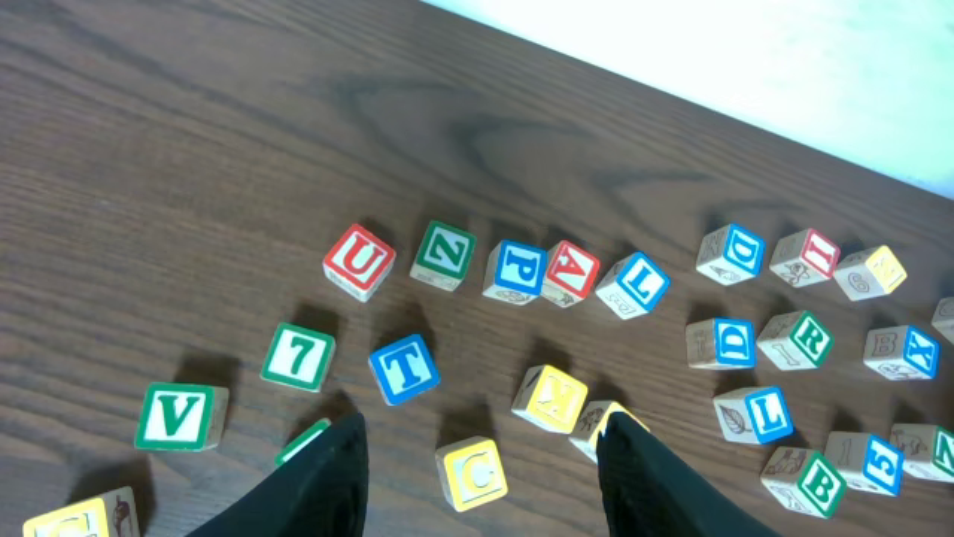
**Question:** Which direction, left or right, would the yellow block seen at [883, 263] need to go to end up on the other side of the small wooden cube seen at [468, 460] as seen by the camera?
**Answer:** left

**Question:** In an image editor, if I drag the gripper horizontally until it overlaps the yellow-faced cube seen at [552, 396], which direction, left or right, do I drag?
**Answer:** right

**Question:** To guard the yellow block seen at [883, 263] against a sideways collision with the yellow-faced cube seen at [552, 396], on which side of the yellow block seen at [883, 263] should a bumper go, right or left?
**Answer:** left

